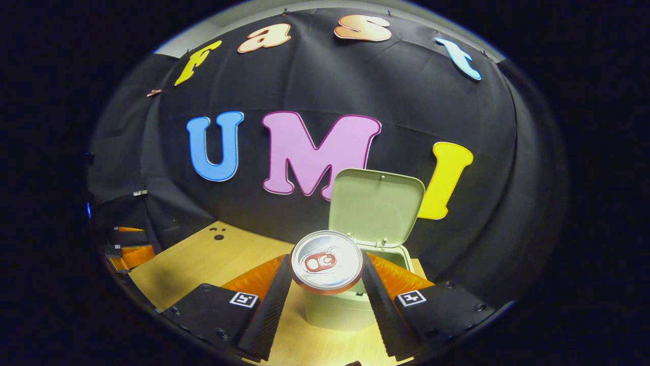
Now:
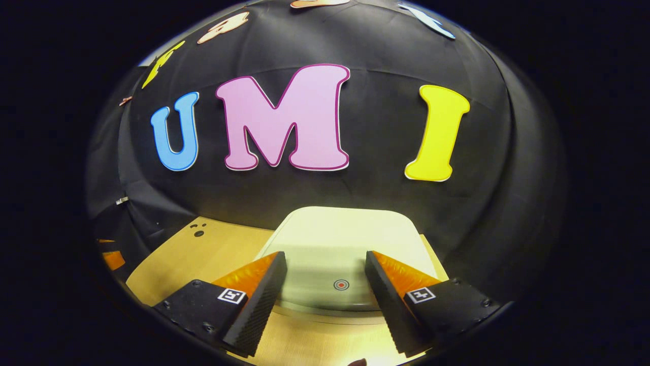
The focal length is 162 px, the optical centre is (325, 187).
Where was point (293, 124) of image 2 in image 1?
[329, 165]
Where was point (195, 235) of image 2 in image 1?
[214, 238]
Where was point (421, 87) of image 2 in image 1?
[435, 144]
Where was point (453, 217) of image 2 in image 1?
[444, 247]
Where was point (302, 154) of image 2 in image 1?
[332, 190]
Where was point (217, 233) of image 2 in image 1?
[237, 239]
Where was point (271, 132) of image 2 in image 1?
[310, 169]
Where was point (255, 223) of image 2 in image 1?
[275, 236]
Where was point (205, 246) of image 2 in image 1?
[224, 251]
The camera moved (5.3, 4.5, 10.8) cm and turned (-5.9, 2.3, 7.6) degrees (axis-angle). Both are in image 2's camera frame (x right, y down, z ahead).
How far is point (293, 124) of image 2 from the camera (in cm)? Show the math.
In image 1: (329, 165)
Lens distortion: too large to triangulate
Depth ≈ 33.7 cm
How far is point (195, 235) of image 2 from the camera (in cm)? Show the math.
In image 1: (214, 238)
Lens distortion: too large to triangulate
Depth ≈ 52.9 cm
